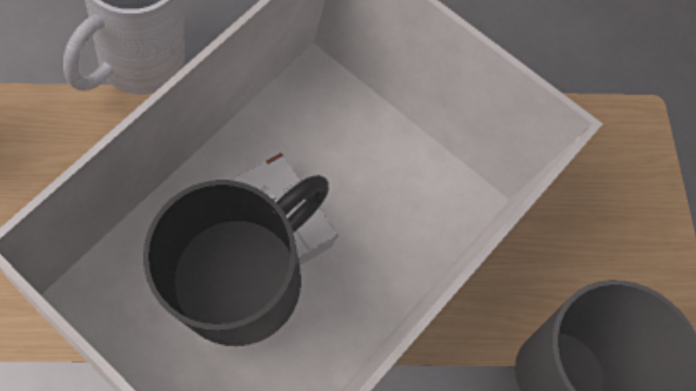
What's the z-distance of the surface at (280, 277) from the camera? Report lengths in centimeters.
Approx. 46.2 centimeters
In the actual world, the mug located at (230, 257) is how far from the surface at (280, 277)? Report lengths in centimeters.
Approx. 3.5 centimeters
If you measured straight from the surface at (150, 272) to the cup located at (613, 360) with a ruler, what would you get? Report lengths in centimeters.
Approx. 31.6 centimeters
